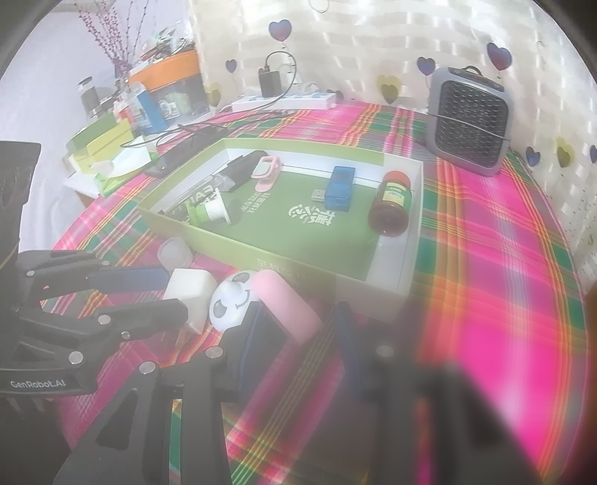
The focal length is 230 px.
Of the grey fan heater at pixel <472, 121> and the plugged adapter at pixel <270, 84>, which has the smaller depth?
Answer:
The grey fan heater.
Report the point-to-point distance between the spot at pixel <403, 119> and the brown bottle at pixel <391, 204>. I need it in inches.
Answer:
13.2 inches.
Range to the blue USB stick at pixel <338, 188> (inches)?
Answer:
7.4 inches.
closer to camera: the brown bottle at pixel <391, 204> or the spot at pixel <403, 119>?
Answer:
The brown bottle at pixel <391, 204>.
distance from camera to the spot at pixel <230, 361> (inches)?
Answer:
2.9 inches.
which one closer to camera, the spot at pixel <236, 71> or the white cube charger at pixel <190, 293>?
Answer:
The white cube charger at pixel <190, 293>.
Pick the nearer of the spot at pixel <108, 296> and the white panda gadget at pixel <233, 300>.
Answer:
The white panda gadget at pixel <233, 300>.
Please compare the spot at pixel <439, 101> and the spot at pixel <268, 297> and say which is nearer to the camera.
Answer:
The spot at pixel <268, 297>.
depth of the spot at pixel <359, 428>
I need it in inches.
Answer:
3.5 inches.
